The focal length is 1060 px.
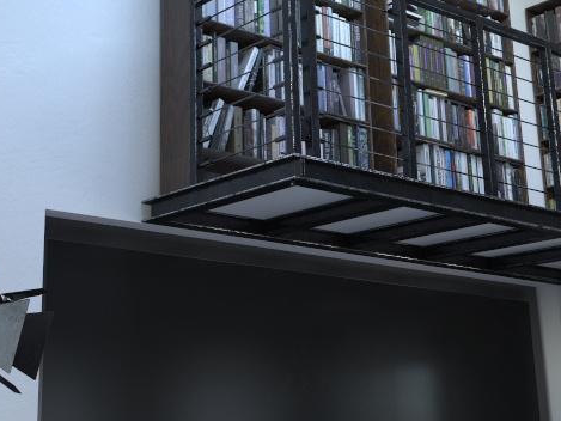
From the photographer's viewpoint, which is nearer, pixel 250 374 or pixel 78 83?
pixel 78 83

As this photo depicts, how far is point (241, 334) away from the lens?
486 cm

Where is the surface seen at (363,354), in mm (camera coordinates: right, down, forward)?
(400, 705, 5365)

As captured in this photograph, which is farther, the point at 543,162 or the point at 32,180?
the point at 543,162

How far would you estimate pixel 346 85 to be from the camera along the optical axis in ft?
16.8

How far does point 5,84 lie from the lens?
4.11 metres

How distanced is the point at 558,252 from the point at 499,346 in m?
0.76

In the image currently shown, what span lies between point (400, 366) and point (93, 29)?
235cm

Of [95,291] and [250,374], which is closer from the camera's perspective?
[95,291]

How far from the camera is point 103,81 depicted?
4.44 metres

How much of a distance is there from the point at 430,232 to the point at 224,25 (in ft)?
4.27

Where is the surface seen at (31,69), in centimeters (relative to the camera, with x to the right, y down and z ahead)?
(-101, -57, 421)

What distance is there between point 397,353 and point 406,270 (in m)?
0.44

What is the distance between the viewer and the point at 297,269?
516cm

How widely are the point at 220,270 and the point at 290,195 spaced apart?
67cm

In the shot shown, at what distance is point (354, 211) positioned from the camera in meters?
4.40

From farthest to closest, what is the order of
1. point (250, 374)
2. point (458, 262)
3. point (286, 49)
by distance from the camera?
point (458, 262)
point (250, 374)
point (286, 49)

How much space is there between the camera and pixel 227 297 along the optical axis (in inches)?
191

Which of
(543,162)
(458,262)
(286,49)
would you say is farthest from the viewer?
(543,162)

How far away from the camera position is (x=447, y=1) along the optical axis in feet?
19.1

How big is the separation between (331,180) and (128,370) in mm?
1228

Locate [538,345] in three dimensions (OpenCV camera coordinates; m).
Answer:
(1.47, 0.76, 6.34)

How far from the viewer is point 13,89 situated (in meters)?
4.14
